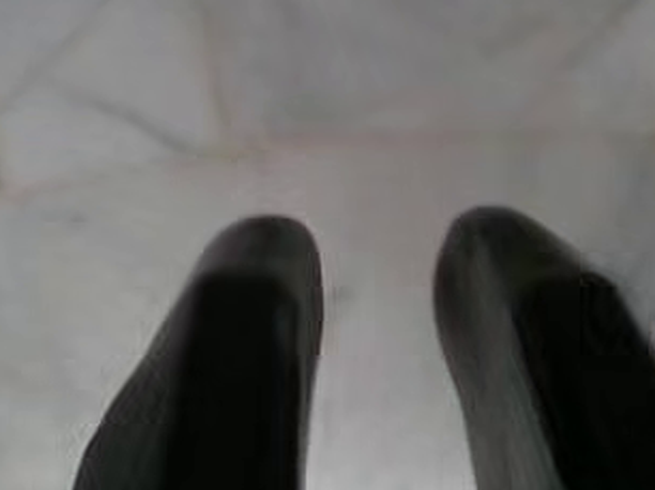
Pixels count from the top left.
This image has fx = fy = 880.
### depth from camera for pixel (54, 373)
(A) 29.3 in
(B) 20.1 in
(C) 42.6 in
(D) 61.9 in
(A)

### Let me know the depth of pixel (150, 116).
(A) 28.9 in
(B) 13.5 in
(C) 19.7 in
(A)

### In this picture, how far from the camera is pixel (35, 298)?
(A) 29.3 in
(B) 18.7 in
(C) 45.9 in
(A)

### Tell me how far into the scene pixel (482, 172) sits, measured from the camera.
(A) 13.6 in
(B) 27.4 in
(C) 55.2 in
(B)

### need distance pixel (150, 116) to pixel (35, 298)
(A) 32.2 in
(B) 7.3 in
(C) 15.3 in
(B)

